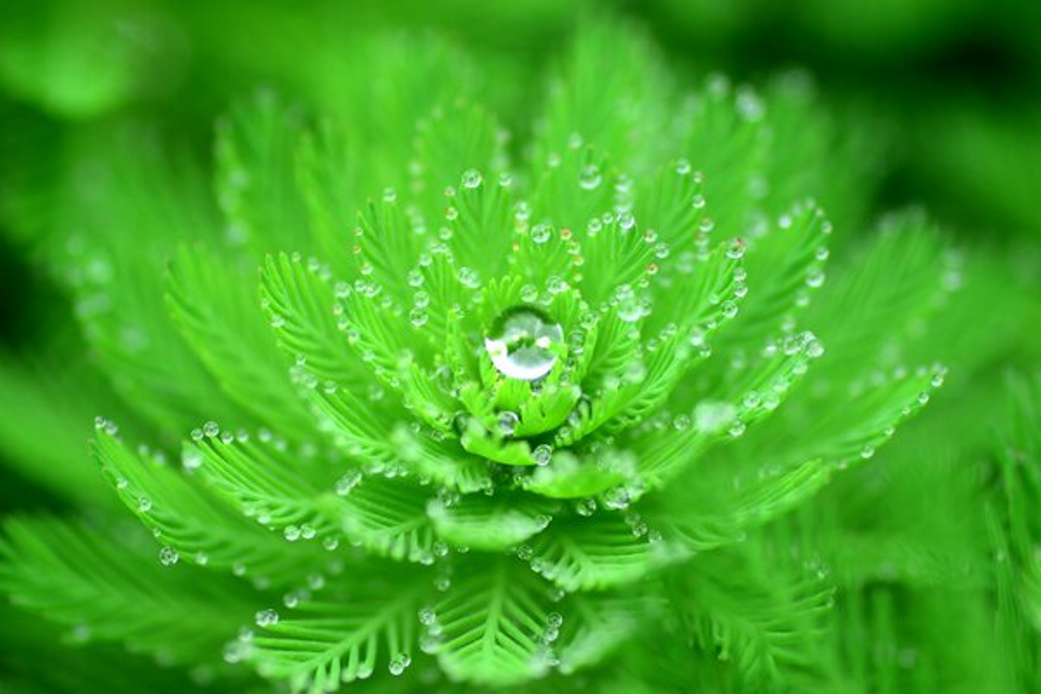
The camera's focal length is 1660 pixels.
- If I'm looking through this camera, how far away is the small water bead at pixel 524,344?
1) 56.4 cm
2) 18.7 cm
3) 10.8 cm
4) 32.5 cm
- 3
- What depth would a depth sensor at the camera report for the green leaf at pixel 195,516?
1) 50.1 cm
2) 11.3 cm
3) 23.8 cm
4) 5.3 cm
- 2
